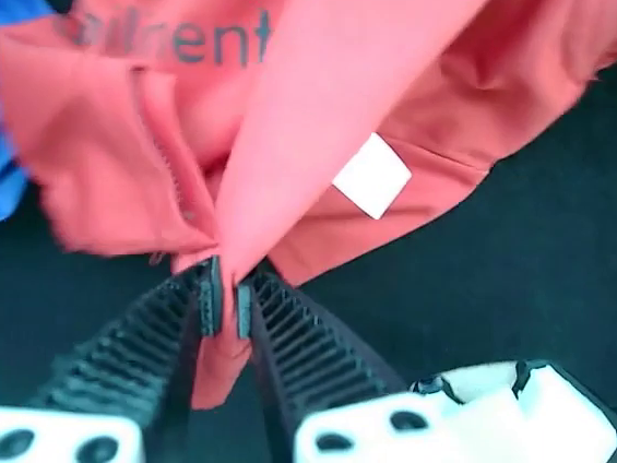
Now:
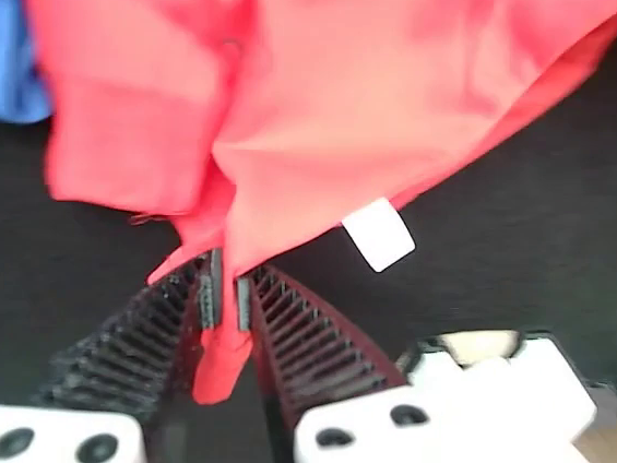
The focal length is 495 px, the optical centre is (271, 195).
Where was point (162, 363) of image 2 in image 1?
on the gripper
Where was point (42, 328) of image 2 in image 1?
hidden
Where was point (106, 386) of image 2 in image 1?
on the gripper
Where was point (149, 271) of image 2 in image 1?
hidden
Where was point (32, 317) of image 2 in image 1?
hidden
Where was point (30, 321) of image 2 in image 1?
hidden
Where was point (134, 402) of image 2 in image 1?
on the gripper
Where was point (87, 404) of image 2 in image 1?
on the gripper
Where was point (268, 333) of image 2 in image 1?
on the gripper
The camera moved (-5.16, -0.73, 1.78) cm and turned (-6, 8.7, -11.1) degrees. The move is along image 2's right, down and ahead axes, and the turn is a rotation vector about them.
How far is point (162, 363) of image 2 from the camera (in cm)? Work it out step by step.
Match in image 1: it moves with the camera, so can't triangulate
Estimated depth ≈ 9.1 cm
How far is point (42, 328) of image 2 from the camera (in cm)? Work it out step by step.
Match in image 1: hidden, so can't triangulate
Estimated depth ≈ 24.0 cm
